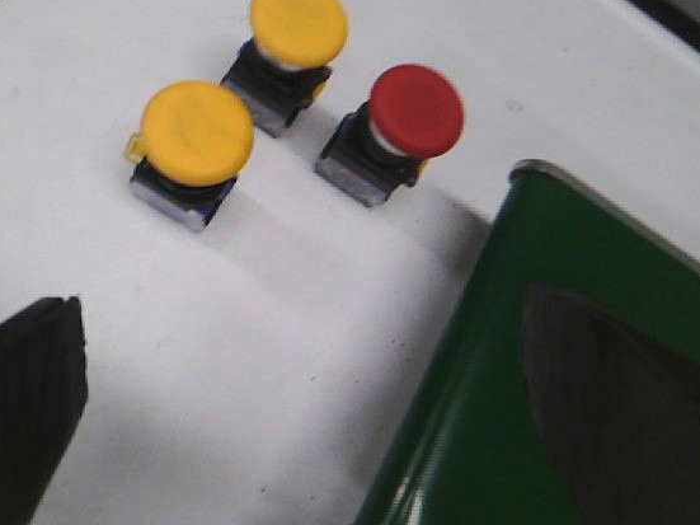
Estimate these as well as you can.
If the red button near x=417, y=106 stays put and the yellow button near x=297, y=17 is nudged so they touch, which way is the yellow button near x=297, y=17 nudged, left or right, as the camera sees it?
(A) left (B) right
B
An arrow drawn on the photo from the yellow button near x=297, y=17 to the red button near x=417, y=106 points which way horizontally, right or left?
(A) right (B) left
A
